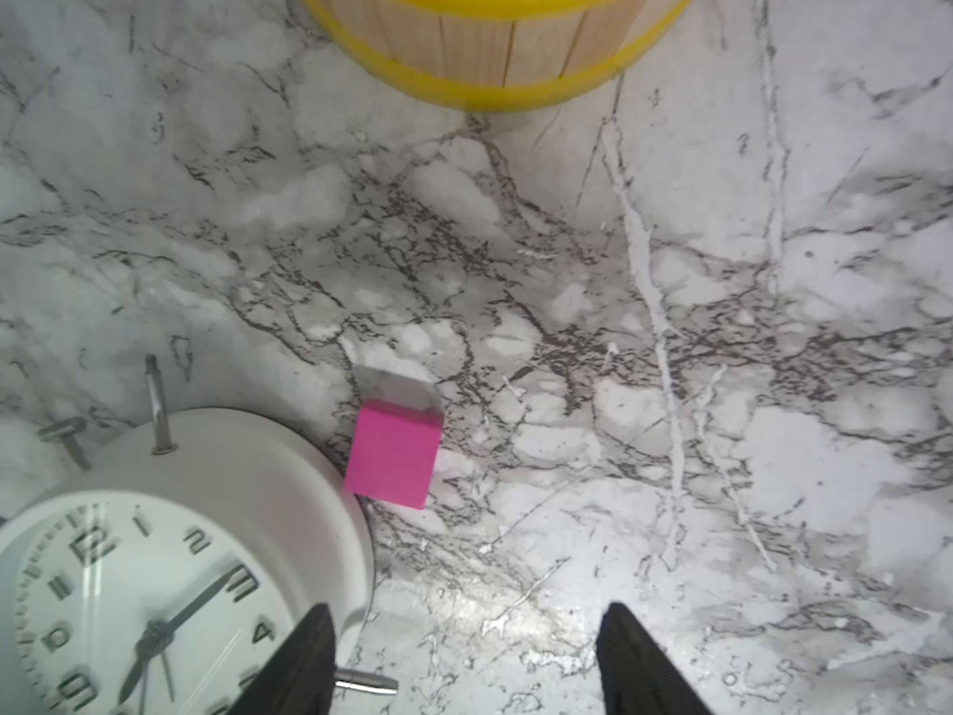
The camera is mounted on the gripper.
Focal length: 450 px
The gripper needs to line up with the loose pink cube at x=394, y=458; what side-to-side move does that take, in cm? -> 2.2 cm to the left
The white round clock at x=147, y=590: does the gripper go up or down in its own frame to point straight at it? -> down
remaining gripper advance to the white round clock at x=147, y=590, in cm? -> 3.4 cm
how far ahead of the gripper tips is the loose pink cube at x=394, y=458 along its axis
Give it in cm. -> 6.9 cm
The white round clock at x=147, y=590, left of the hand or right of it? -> left
